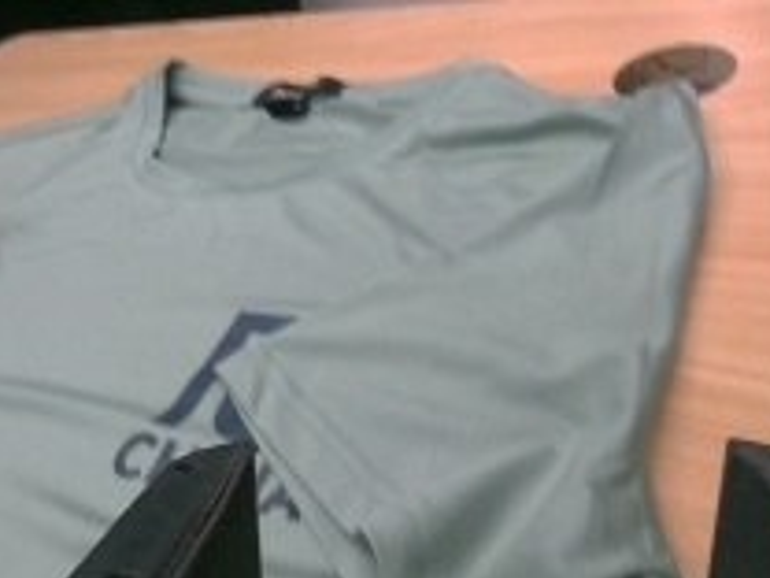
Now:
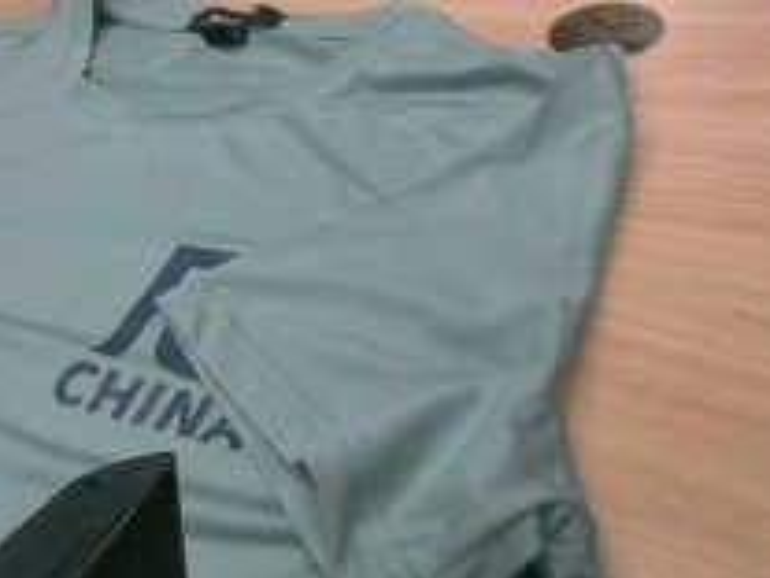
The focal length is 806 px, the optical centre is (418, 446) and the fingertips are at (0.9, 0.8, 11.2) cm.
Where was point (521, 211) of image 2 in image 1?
[592, 258]
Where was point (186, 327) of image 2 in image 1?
[246, 394]
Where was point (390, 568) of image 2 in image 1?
out of view
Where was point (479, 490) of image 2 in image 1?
[556, 560]
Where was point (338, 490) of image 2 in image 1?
[400, 563]
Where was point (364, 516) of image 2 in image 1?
out of view
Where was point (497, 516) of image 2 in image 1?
out of view
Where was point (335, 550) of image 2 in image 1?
out of view
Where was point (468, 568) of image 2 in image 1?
out of view
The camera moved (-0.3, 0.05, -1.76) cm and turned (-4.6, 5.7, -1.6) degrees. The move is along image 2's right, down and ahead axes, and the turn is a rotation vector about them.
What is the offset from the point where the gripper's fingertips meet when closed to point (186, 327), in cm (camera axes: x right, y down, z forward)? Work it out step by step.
Match in image 1: (246, 394)
Lens distortion: small
Corrected for the turn = (246, 394) rotated by (4.6, -5.7, 1.6) degrees = (161, 320)
Parallax in x = 161 - 186 = -25 px
Pixels from centre = 161 - 418 = -257 px
Depth = (focal length · move right - pixels from centre · move ahead) / parallax = (806 · (-0.3) - (-257) · (-1.76)) / (-25) = (-241.8 - 452.32) / (-25) = -694.12 / (-25) = 27.8 cm
Right of the camera = (x - centre x) · depth / focal length = (186 - 418) · 27.8 / 806 = -8.0 cm
Down from the camera = (y - centre y) · depth / focal length = (327 - 446) · 27.8 / 806 = -4.1 cm
Offset = (right, down, depth) - fingertips = (-8.0, -4.1, 27.8) - (0.9, 0.8, 11.2) = (-8.9, -4.9, 16.6) cm
Between the fingers? no
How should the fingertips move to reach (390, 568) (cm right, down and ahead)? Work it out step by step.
Match in image 1: out of view, so can't triangulate
Depth by eye ≈ 19.5 cm
Right of the camera = (x - centre x) · depth / focal length = (390 - 418) · 19.5 / 806 = -0.7 cm
Down from the camera = (y - centre y) · depth / focal length = (568 - 446) · 19.5 / 806 = 3.0 cm
Offset = (right, down, depth) - fingertips = (-0.7, 3.0, 19.5) - (0.9, 0.8, 11.2) = (-1.6, 2.2, 8.3) cm
Between the fingers? no
